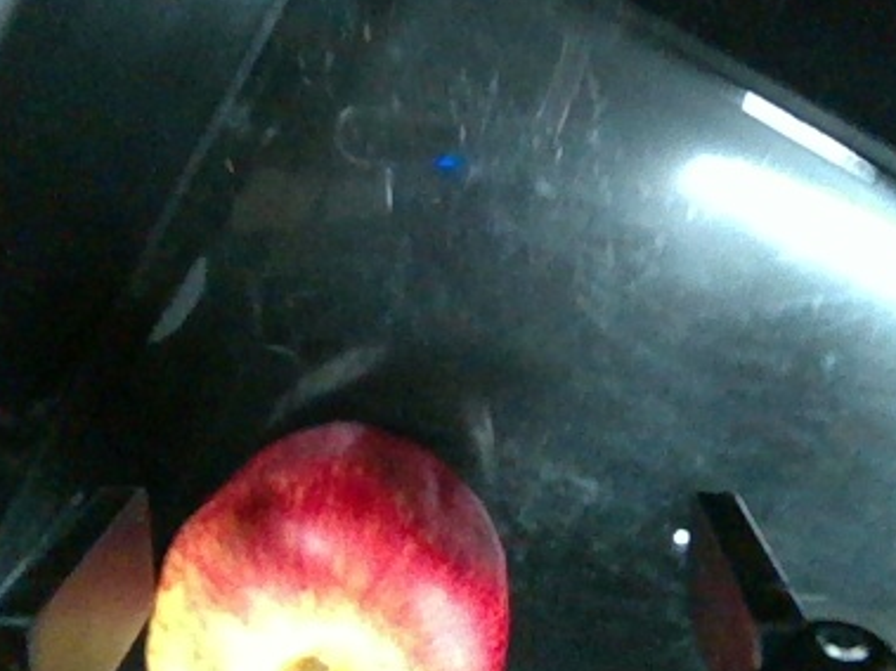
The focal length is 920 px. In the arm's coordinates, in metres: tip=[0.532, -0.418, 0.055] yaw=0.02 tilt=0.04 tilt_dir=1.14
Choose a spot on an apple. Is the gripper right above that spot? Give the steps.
Apple: pixel (332, 596)
Where the gripper would land: (422, 534)
Gap right in the picture ~ -0.015 m
Gap up in the picture ~ -0.006 m
Picture right, in the arm's axes = (cos(yaw), sin(yaw)) = (cos(0.02), sin(0.02)) = (1.000, 0.020)
Picture up, in the arm's axes = (-sin(yaw), cos(yaw)) = (-0.020, 1.000)
Move = gap right * picture right + gap up * picture up = -0.015 * (1.000, 0.020) + (-0.006) * (-0.020, 1.000) = (-0.015, -0.006) m
Target = tip + move = (0.532, -0.418) + (-0.015, -0.006) = (0.517, -0.424) m
Length of the move = sqrt((-0.015)**2 + (-0.006)**2) = 0.016 m
Lined up (within 0.02 m)? 0.016 < 0.02, so yes
